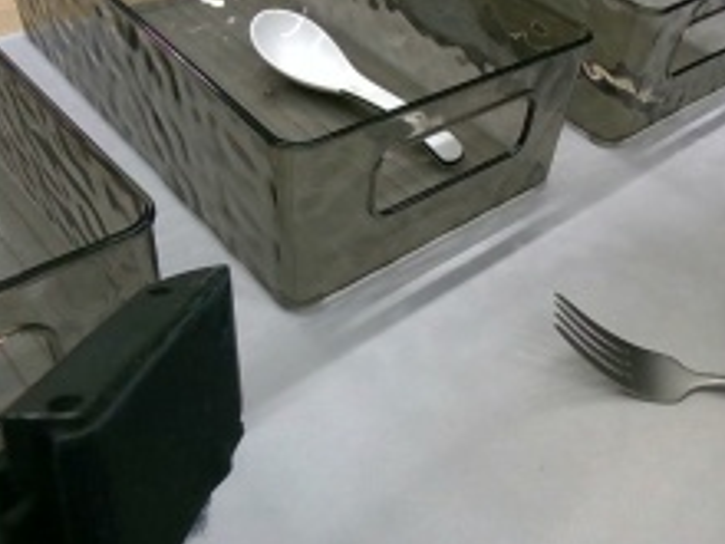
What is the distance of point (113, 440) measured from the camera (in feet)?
0.221

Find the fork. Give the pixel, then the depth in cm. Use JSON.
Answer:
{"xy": [627, 354], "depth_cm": 25.8}

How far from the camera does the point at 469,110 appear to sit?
0.842ft

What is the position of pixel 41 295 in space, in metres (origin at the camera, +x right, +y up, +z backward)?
(-0.076, -0.005, -0.181)

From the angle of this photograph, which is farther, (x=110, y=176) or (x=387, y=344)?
(x=387, y=344)

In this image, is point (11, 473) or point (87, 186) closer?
point (11, 473)

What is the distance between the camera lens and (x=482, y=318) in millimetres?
273

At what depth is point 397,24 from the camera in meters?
0.382

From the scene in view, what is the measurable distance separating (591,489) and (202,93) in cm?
18.3

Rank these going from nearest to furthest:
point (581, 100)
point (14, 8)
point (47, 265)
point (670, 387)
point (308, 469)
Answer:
point (47, 265)
point (308, 469)
point (670, 387)
point (581, 100)
point (14, 8)

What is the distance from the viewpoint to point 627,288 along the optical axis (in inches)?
11.32

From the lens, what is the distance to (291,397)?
9.63 inches

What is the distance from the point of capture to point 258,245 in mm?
265

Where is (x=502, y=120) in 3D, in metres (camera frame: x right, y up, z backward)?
(0.058, 0.063, -0.290)

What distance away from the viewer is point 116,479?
0.068 m

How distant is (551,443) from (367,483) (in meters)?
0.063

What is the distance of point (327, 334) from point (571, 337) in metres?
0.092

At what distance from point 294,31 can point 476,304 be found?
19.0 centimetres
